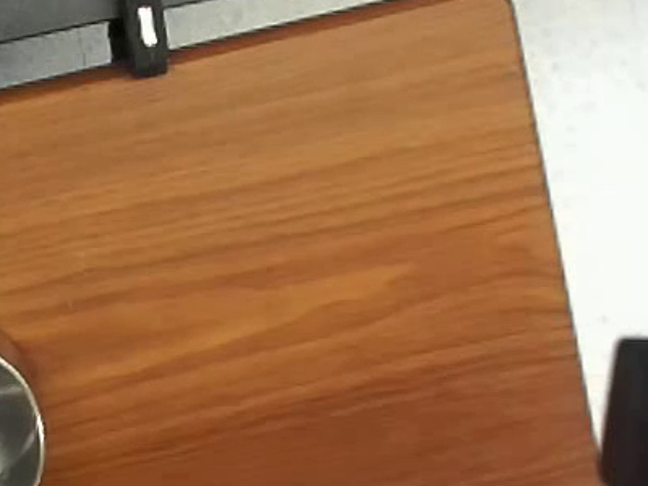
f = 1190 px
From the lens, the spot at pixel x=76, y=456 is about 57.4 centimeters away.
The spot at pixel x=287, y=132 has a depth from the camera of 57.8 centimeters.
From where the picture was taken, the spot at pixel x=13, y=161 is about 55.3 centimeters away.
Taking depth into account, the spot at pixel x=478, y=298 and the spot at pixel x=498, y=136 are 7.9 centimeters apart.
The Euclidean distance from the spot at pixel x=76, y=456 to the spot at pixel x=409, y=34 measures 25.9 centimeters.
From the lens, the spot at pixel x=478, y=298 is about 60.4 centimeters away.
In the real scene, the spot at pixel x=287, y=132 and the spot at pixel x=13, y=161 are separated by 13.2 centimeters, point to point.
